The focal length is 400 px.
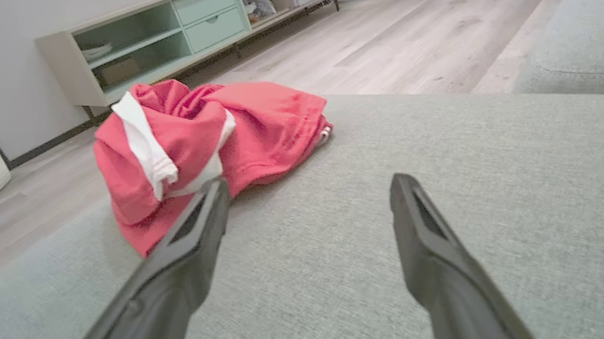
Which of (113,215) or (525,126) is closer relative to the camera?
(525,126)

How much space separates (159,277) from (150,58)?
2.354 meters

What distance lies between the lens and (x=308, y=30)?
274.9 cm

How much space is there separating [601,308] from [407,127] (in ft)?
0.739

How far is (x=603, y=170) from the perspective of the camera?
23.9cm

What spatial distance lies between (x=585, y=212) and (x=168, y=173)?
10.14 inches

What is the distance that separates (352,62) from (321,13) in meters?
1.515

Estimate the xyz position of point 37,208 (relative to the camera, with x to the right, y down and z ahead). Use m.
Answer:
(-0.978, 0.144, 1.474)

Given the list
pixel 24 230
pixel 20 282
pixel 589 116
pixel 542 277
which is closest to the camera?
pixel 542 277

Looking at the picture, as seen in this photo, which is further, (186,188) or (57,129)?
(57,129)

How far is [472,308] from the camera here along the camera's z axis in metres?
0.068

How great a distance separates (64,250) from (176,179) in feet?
0.594

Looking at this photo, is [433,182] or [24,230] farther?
[24,230]

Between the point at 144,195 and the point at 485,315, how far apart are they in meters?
0.277

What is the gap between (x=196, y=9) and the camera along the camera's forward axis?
7.051ft

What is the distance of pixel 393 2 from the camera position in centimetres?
273.9

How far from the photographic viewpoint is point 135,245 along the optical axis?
325mm

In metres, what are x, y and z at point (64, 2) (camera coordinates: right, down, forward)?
(-1.201, -0.847, 1.978)

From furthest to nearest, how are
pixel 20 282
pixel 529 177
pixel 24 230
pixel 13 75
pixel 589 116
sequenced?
1. pixel 13 75
2. pixel 24 230
3. pixel 20 282
4. pixel 589 116
5. pixel 529 177

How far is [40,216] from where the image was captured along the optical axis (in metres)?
1.402

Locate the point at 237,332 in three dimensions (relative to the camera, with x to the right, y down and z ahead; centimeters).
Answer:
(-3.6, 9.2, 22.7)

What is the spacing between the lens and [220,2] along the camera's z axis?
2.253 metres

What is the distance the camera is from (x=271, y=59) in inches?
92.84
